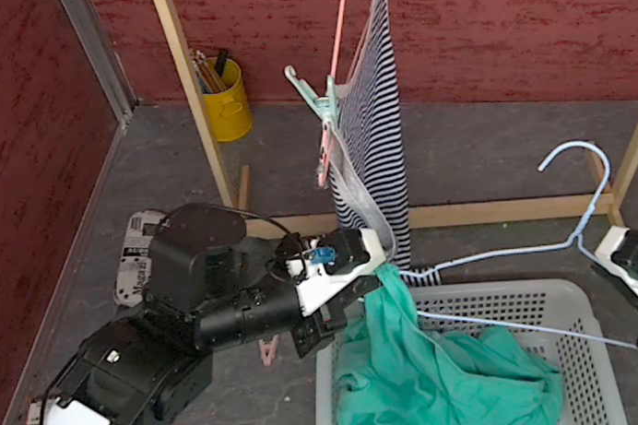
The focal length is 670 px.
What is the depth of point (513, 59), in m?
1.18
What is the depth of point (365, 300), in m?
0.66
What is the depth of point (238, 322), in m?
0.55
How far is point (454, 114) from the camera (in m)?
1.23
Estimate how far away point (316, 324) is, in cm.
57.3
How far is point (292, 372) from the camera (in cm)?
91.6
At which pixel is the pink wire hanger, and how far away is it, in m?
(323, 173), 0.592 m
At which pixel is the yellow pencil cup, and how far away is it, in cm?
(230, 120), 112.3 cm
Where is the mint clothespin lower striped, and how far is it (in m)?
(326, 107), 0.607 m
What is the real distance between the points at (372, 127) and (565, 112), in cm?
46.7
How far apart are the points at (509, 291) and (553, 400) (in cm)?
14.8
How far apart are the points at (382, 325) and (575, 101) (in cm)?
71.6
